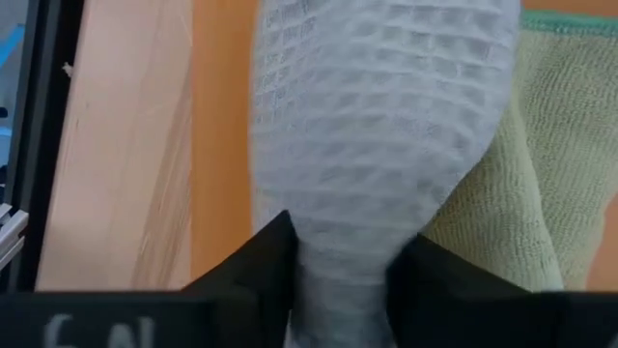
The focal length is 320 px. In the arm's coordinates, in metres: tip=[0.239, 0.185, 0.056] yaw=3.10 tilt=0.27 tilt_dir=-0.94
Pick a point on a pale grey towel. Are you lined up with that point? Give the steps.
Pale grey towel: at (376, 126)
Spot straight below the gripper: (338, 228)
Gap right in the picture ~ 0.011 m
Gap up in the picture ~ 0.035 m
Picture right, in the arm's axes = (cos(yaw), sin(yaw)) = (cos(3.10), sin(3.10)) = (-0.999, 0.042)
Picture up, in the arm's axes = (-sin(yaw), cos(yaw)) = (-0.042, -0.999)
Move = gap right * picture right + gap up * picture up = 0.011 * (-0.999, 0.042) + 0.035 * (-0.042, -0.999) = (-0.012, -0.035) m
Target = tip + move = (0.239, 0.185) + (-0.012, -0.035) = (0.227, 0.150) m
Distance to move = sqrt((-0.012)**2 + (-0.035)**2) = 0.037 m
Lined up (within 0.02 m)? 0.037 >= 0.02, so no
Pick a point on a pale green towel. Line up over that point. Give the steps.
Pale green towel: at (541, 165)
Spot straight below the gripper: (338, 228)
Gap right in the picture ~ 0.088 m
Gap up in the picture ~ 0.019 m
Picture right, in the arm's axes = (cos(yaw), sin(yaw)) = (cos(3.10), sin(3.10)) = (-0.999, 0.042)
Picture up, in the arm's axes = (-sin(yaw), cos(yaw)) = (-0.042, -0.999)
Move = gap right * picture right + gap up * picture up = 0.088 * (-0.999, 0.042) + 0.019 * (-0.042, -0.999) = (-0.089, -0.015) m
Target = tip + move = (0.239, 0.185) + (-0.089, -0.015) = (0.150, 0.170) m
Distance to move = sqrt((-0.089)**2 + (-0.015)**2) = 0.090 m
Lined up already (within 0.02 m)? 0.090 >= 0.02, so no
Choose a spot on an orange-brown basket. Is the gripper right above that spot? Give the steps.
Orange-brown basket: at (217, 145)
Spot straight below the gripper: (338, 228)
Gap right in the picture ~ -0.069 m
Gap up in the picture ~ 0.025 m
Picture right, in the arm's axes = (cos(yaw), sin(yaw)) = (cos(3.10), sin(3.10)) = (-0.999, 0.042)
Picture up, in the arm's axes = (-sin(yaw), cos(yaw)) = (-0.042, -0.999)
Move = gap right * picture right + gap up * picture up = -0.069 * (-0.999, 0.042) + 0.025 * (-0.042, -0.999) = (0.068, -0.028) m
Target = tip + move = (0.239, 0.185) + (0.068, -0.028) = (0.307, 0.157) m
Distance to move = sqrt(0.068**2 + (-0.028)**2) = 0.074 m
Lined up (within 0.02 m)? 0.074 >= 0.02, so no
